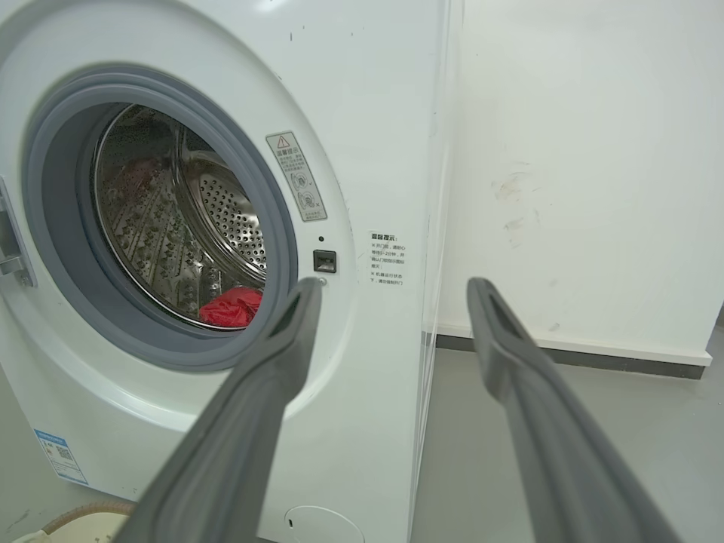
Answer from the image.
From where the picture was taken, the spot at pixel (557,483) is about 60 mm away.
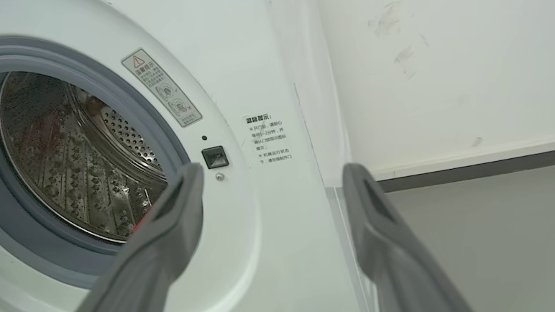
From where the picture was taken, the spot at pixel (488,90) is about 833 mm away.
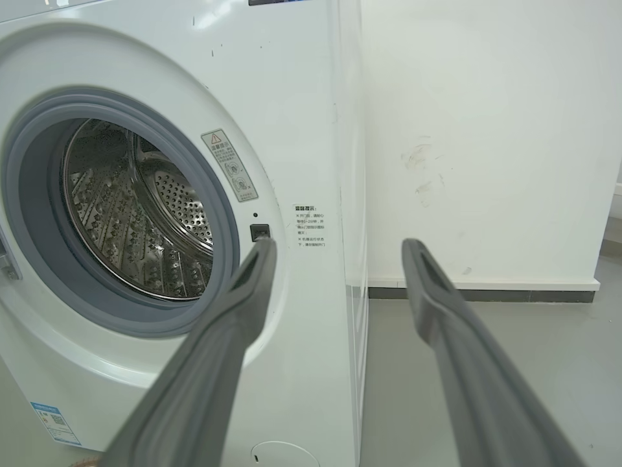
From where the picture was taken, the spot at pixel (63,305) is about 501 mm away.
